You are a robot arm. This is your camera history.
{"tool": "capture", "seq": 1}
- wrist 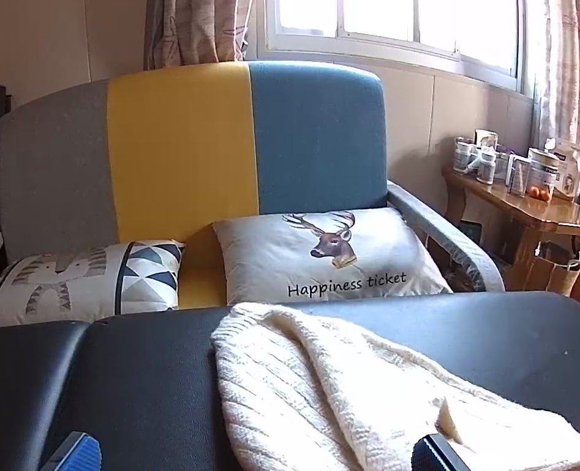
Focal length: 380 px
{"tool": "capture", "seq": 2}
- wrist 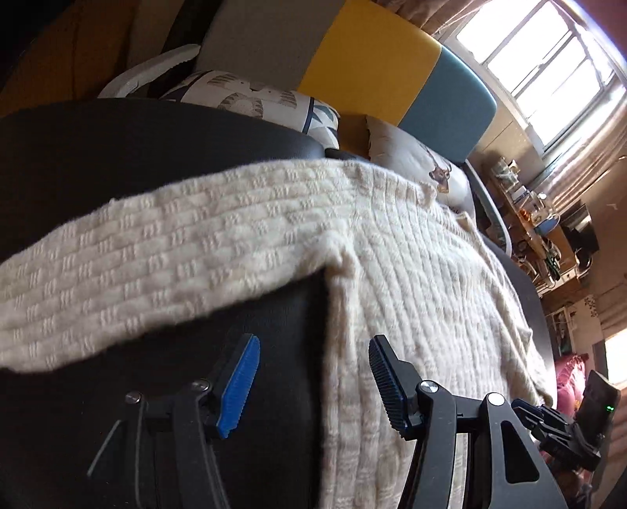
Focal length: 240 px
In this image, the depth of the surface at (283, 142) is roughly 28.5 cm.
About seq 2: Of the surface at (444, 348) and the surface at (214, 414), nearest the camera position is the surface at (214, 414).
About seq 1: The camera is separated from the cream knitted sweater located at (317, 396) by 35.4 cm.
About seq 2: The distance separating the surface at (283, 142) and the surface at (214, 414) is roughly 31.2 cm.
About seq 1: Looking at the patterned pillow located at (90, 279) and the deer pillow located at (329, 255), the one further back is the deer pillow.
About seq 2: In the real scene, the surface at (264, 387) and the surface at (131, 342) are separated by 9.3 cm, point to point.
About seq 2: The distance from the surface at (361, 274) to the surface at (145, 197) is 19.3 cm.
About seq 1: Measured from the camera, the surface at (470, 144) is 128.9 cm away.
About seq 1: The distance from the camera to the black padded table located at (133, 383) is 37.5 cm.
